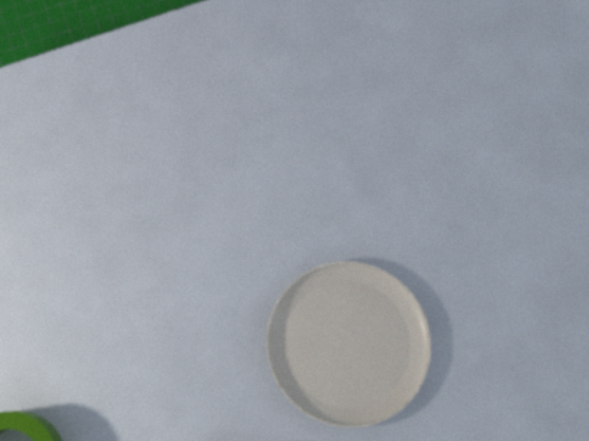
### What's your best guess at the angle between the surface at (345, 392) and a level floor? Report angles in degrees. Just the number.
0

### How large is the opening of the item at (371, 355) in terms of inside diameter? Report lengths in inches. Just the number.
7.5

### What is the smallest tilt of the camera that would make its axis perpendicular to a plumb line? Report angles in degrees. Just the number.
77

